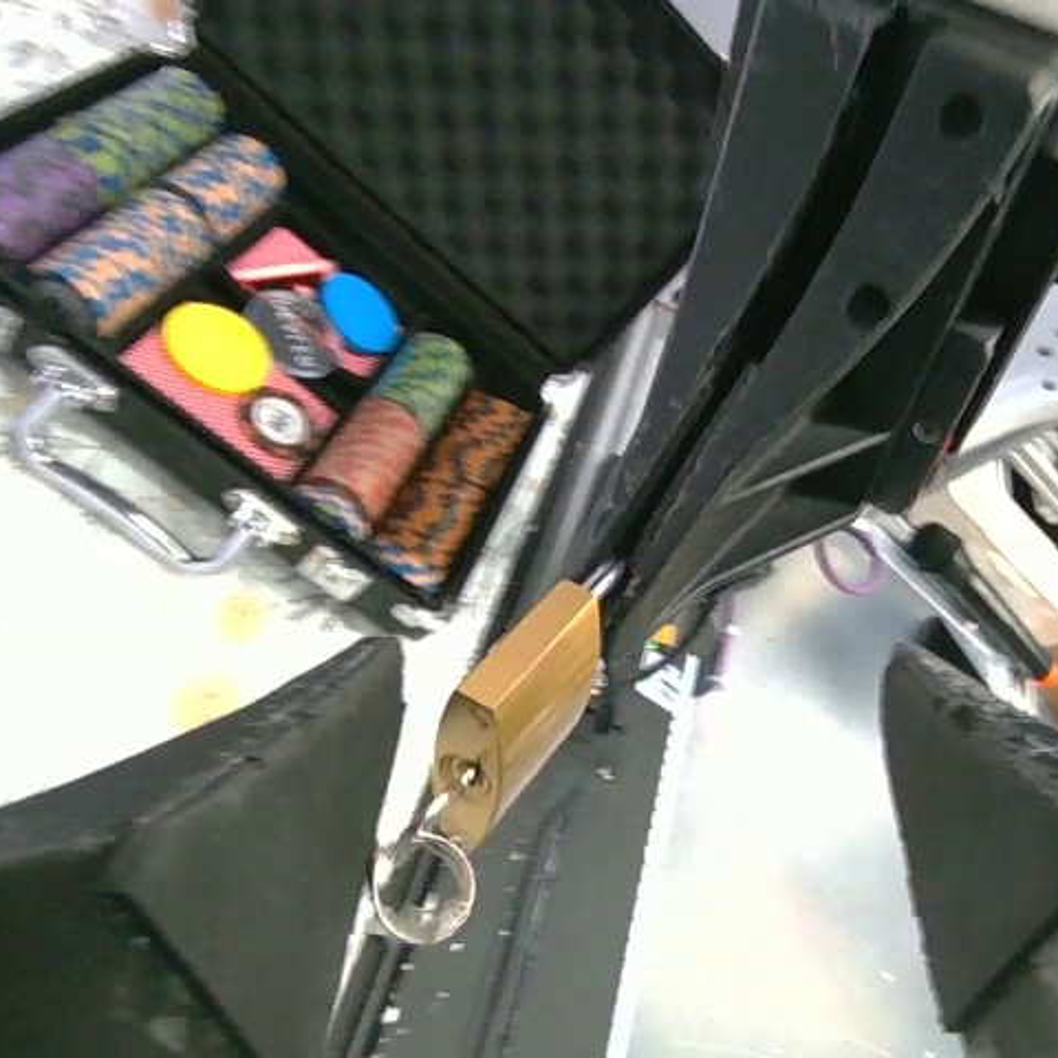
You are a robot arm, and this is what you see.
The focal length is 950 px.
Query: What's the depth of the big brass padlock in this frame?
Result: I'd say 13.9cm.
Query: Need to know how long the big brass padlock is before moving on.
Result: Looks like 3.8cm.
